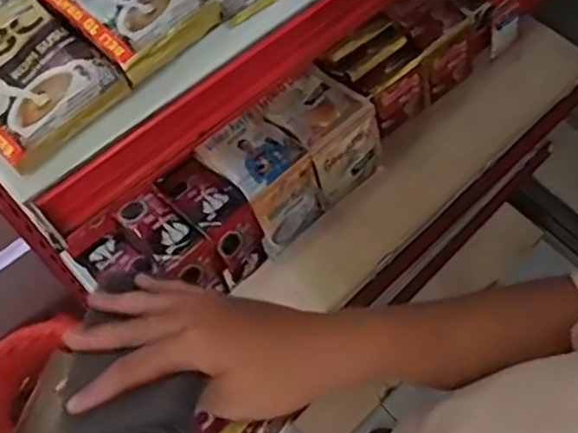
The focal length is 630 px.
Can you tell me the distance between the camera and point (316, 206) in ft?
2.33

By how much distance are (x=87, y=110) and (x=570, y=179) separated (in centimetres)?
124.9

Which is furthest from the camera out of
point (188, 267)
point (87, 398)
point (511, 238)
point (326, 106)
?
point (511, 238)

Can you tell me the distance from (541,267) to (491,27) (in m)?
0.89

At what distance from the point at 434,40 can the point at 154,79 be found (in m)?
0.41

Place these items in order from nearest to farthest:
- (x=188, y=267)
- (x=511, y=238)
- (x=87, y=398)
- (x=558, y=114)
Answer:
1. (x=87, y=398)
2. (x=188, y=267)
3. (x=558, y=114)
4. (x=511, y=238)

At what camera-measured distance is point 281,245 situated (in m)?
0.69

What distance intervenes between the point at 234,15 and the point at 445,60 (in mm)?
356

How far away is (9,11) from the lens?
0.42 metres

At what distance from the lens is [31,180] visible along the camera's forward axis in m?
0.39

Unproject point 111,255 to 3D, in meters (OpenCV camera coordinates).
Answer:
(-0.172, 0.037, 0.615)

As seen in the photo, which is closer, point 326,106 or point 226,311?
point 226,311

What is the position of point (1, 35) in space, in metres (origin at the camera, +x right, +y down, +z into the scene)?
(-0.190, -0.120, 0.412)

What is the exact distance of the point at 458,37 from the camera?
2.403 ft

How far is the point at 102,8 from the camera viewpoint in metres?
0.42

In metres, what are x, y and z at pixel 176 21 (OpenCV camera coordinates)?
(-0.076, -0.132, 0.419)

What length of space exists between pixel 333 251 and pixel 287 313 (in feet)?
1.80

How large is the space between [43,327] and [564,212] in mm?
1166

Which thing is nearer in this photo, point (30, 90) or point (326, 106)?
point (30, 90)

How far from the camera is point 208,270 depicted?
0.63 m

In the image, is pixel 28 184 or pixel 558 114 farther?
pixel 558 114

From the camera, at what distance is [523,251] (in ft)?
4.96

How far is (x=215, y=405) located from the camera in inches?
13.59
